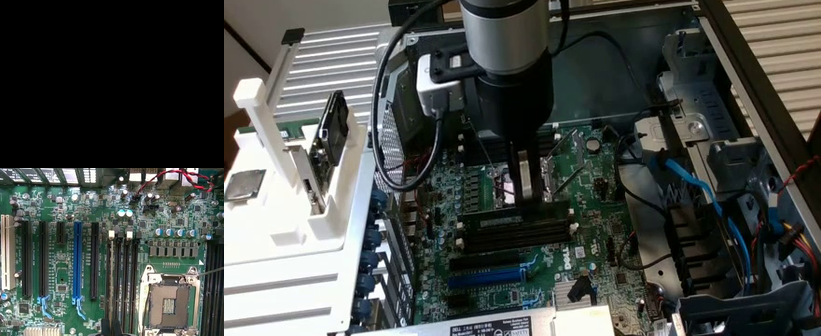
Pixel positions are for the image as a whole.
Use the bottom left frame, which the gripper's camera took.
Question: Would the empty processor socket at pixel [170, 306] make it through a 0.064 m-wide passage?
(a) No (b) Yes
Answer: (b) Yes

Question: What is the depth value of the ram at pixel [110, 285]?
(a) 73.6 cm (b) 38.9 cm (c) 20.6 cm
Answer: (c) 20.6 cm

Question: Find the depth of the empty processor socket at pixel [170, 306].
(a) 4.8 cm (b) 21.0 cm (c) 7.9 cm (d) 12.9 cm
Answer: (b) 21.0 cm

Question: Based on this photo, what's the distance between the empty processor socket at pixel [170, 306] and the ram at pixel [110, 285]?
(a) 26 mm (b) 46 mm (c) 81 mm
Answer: (c) 81 mm

